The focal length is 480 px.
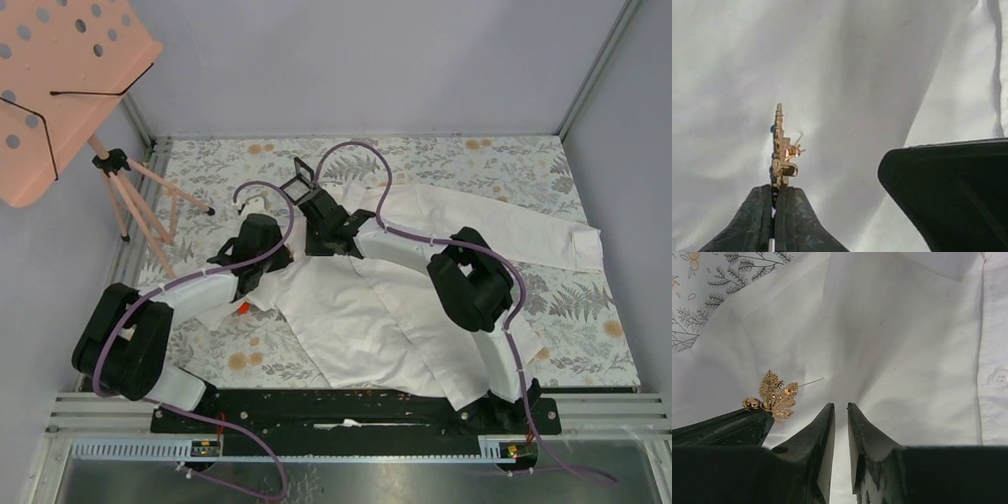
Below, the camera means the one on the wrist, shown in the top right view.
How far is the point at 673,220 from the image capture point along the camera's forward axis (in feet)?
0.536

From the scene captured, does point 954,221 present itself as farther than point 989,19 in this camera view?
No

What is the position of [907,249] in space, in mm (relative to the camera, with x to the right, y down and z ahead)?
(31, 58, 226)

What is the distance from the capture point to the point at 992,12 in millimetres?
243

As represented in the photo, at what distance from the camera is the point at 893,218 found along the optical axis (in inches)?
8.78

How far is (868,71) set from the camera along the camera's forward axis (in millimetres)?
216

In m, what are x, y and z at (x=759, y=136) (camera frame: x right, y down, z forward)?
(-0.033, 0.004, 0.194)

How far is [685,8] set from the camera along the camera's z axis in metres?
0.183

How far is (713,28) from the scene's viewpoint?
0.188m

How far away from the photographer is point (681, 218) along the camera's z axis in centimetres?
16.6

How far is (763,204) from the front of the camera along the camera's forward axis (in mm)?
120

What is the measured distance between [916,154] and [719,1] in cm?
10.0

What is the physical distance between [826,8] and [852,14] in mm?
13

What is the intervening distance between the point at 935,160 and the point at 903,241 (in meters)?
0.085

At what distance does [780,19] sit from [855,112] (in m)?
0.052

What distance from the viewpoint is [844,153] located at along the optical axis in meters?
0.211

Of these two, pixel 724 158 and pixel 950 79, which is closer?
pixel 724 158

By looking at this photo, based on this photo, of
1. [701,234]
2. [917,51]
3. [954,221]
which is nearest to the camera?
[954,221]

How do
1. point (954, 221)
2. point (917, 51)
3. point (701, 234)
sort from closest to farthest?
1. point (954, 221)
2. point (701, 234)
3. point (917, 51)

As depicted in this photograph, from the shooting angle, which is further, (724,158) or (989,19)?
(989,19)

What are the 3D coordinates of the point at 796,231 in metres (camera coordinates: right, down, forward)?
(-0.010, 0.023, 0.101)
